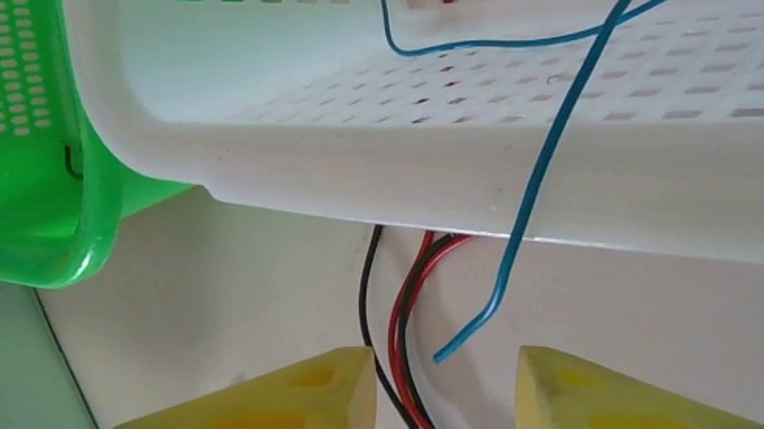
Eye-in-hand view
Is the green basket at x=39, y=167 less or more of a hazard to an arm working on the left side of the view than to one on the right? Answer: More.
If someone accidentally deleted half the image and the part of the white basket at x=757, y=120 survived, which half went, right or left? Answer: Left.
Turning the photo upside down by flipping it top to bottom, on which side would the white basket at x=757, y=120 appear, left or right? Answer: Right.
